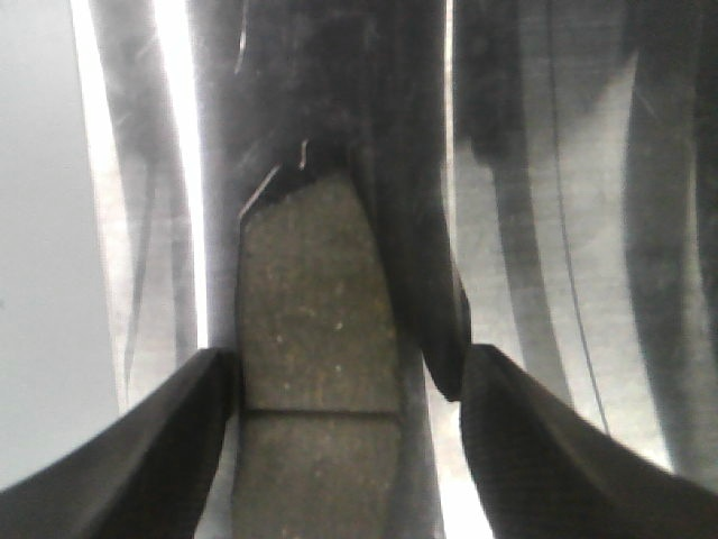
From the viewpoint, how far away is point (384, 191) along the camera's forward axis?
0.416 ft

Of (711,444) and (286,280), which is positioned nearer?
(286,280)

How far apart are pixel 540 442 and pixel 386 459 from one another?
0.162ft

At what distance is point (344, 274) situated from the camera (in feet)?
0.389

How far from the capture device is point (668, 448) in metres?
0.139

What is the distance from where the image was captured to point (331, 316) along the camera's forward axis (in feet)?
0.390

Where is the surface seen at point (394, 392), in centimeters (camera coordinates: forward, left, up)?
(12.1, -1.1, -3.2)

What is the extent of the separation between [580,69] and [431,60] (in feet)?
0.112

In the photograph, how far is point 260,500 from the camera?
0.118 meters

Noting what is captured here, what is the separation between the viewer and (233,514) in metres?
0.118

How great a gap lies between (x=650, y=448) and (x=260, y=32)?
0.447 ft

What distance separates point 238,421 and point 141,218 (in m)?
0.050

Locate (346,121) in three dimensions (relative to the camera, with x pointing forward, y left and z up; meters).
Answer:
(0.124, 0.000, 0.028)

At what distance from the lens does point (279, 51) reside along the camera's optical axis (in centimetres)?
12.1

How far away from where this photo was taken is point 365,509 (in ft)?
0.391

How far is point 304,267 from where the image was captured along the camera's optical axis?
4.64 inches

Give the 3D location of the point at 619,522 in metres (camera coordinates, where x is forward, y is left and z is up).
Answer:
(0.062, -0.030, -0.031)

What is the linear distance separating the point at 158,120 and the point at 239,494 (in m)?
0.082

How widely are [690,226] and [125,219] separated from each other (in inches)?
5.20
